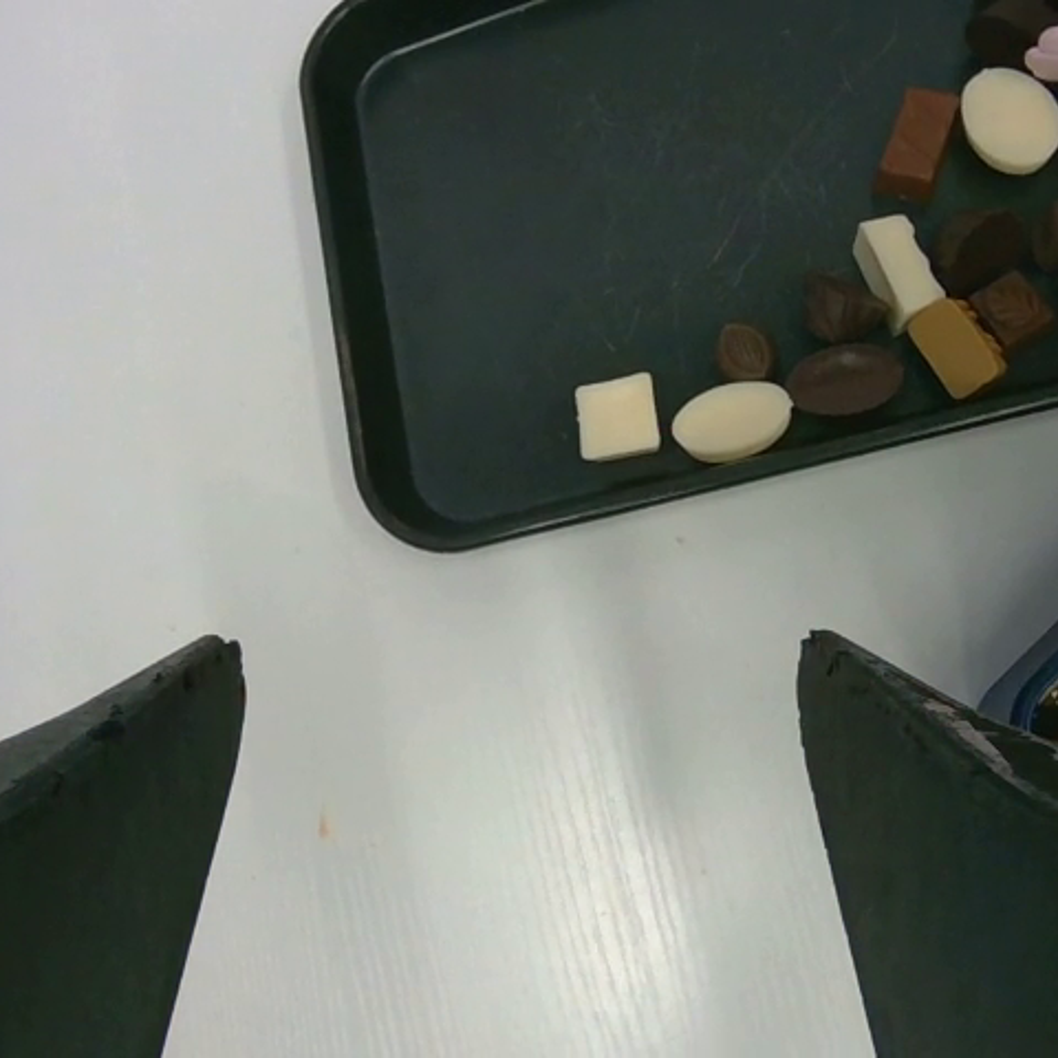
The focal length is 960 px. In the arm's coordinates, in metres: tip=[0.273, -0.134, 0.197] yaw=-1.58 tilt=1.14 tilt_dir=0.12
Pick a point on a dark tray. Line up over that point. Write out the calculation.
Dark tray: pixel (596, 159)
Going straight down, the gripper lands at: (672, 709)
Gap right in the picture ≈ -0.021 m
Gap up in the picture ≈ 0.212 m
Picture right, in the arm's axes = (cos(yaw), sin(yaw)) = (cos(-1.58), sin(-1.58)) = (-0.009, -1.000)
Picture up, in the arm's axes = (-sin(yaw), cos(yaw)) = (1.000, -0.009)
Move = gap right × picture right + gap up × picture up = -0.021 × (-0.009, -1.000) + 0.212 × (1.000, -0.009) = (0.212, 0.019) m
Target = tip + move = (0.273, -0.134) + (0.212, 0.019) = (0.485, -0.115) m
Length of the move = √(0.212² + 0.019²) = 0.213 m
Lined up before the move (within 0.02 m)? 0.213 ≥ 0.02, so no
